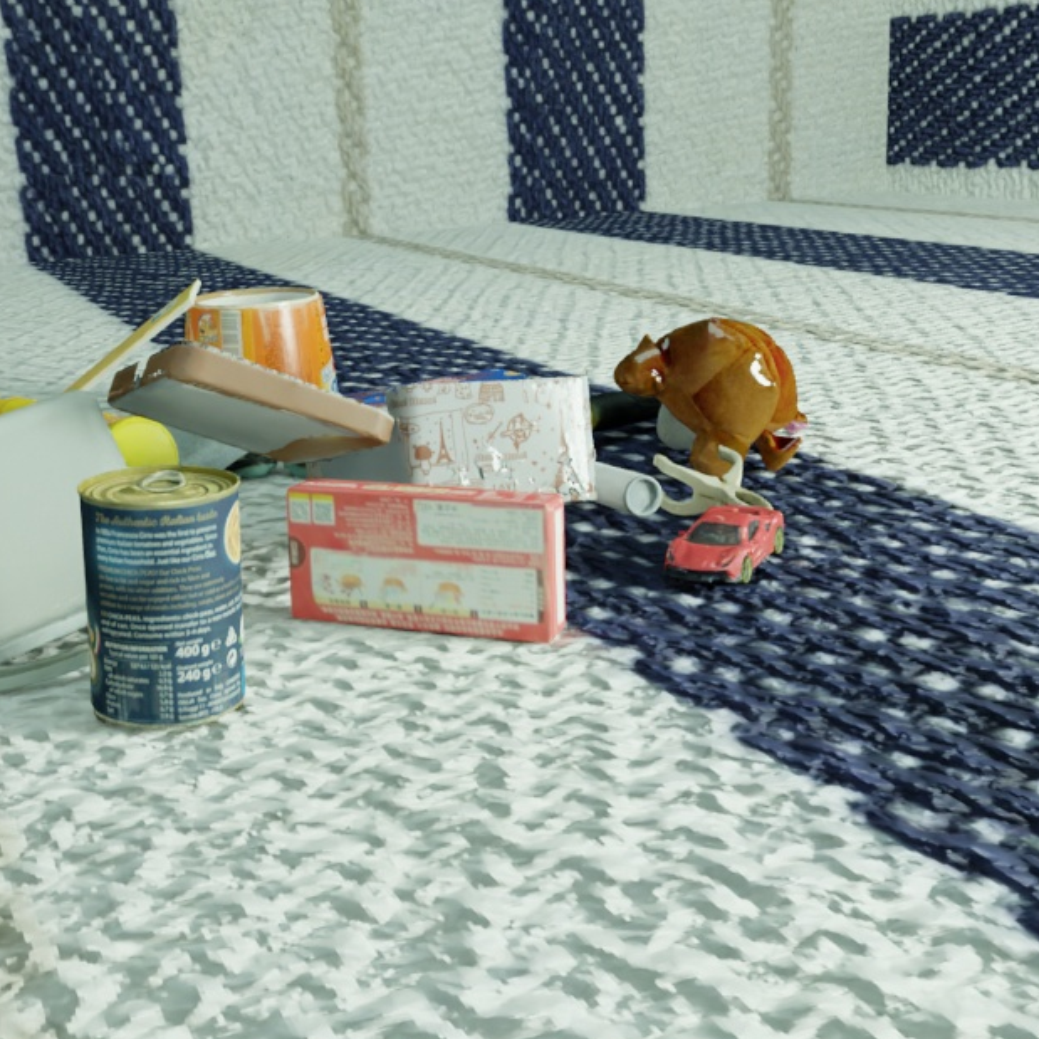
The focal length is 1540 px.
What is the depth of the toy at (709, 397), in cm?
115.3
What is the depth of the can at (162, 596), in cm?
73.0
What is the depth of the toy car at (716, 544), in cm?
90.2
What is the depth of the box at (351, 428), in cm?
93.6
